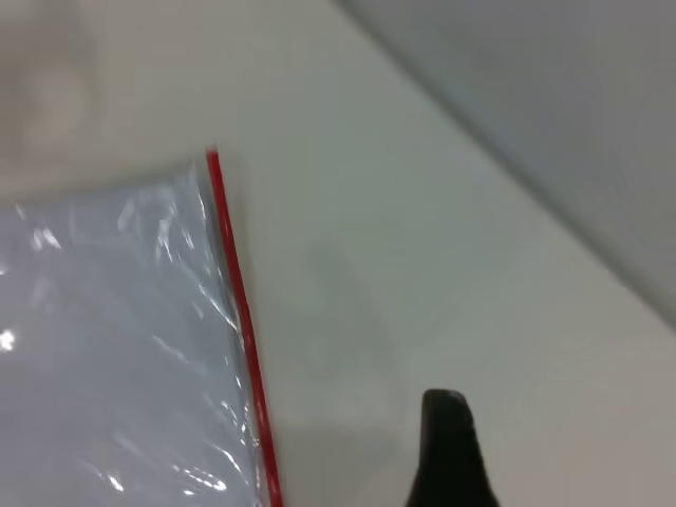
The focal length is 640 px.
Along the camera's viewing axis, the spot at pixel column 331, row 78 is 618 mm out.
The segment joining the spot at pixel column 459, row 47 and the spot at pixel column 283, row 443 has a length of 371 mm.
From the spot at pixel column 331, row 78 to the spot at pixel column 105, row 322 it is 305 mm.
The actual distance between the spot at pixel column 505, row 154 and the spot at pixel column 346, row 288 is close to 206 mm.
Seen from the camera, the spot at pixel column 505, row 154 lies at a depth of 616 mm.
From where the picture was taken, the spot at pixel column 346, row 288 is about 558 mm away.
